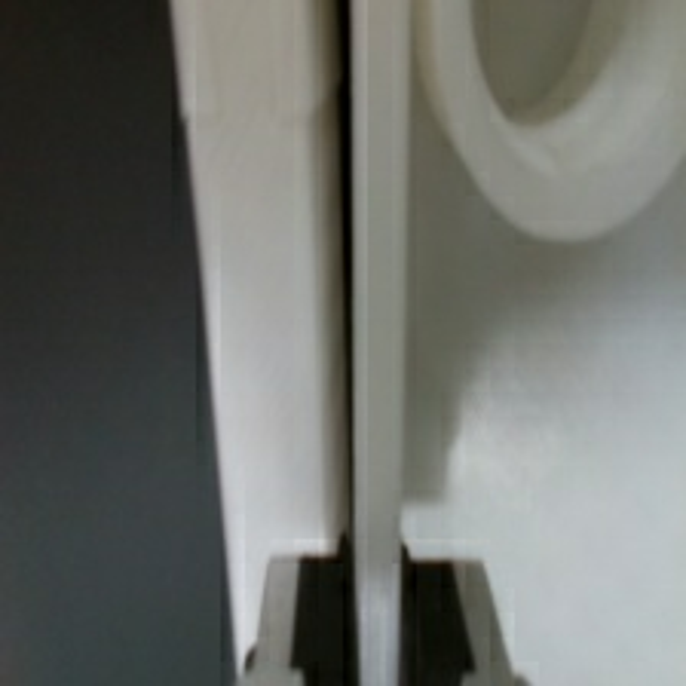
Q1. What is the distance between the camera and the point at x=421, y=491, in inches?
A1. Depth: 3.6 inches.

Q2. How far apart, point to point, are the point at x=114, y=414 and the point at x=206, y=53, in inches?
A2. Roughly 2.9 inches.

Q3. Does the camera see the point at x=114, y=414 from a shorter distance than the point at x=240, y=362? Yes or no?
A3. No.

